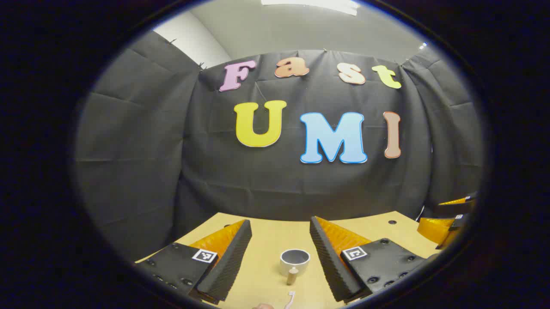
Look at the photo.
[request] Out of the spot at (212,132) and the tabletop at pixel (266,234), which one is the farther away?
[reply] The spot at (212,132)
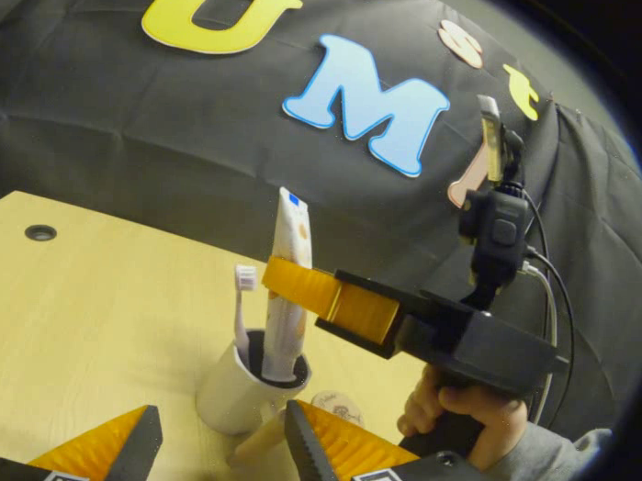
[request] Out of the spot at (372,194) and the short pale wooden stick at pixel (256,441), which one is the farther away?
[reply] The spot at (372,194)
